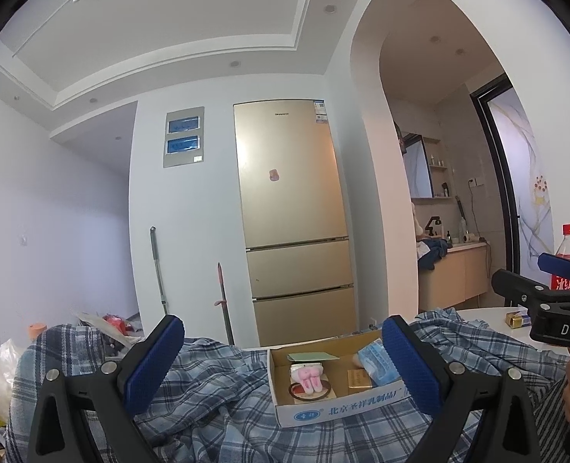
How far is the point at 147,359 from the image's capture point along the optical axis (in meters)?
0.070

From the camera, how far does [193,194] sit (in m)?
1.636

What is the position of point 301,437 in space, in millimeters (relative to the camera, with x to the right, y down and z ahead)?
(21, 243, 203)

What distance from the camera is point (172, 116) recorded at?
1654 mm

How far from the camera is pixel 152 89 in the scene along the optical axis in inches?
64.62

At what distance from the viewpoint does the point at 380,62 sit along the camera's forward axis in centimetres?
146.1

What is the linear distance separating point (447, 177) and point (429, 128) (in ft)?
1.742

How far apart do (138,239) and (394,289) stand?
1.811 meters

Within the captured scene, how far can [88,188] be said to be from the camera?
237.4 centimetres

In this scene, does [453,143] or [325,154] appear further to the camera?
[453,143]

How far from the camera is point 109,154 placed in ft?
8.175

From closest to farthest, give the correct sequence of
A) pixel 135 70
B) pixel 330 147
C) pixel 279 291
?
pixel 279 291
pixel 330 147
pixel 135 70

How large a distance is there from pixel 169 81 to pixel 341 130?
1550 millimetres

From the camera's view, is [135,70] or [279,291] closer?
[279,291]

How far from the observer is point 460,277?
1348 mm

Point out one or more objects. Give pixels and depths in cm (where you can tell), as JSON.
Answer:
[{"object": "gold fridge", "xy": [292, 218], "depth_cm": 117.9}, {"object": "blue tissue pack", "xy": [377, 364], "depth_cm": 27.9}, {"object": "shallow cardboard box", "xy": [334, 406], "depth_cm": 22.5}, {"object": "round white table", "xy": [489, 317]}]

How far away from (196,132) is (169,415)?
1.856 meters

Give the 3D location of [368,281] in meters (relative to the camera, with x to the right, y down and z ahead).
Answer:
(0.579, 0.342, 1.554)
